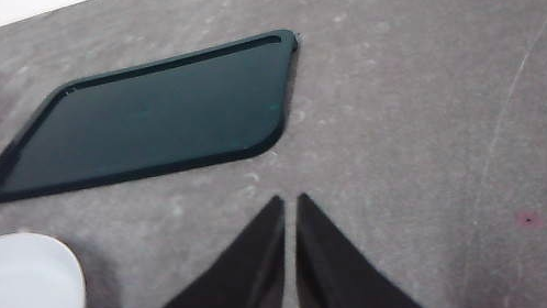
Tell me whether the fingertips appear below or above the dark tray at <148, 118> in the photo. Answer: below
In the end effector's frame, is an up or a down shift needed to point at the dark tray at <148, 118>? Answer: down
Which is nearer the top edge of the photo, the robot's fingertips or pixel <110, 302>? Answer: the robot's fingertips
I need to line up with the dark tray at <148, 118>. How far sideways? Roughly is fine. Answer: 12 centimeters to the left
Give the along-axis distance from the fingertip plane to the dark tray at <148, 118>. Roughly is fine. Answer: 28 centimeters
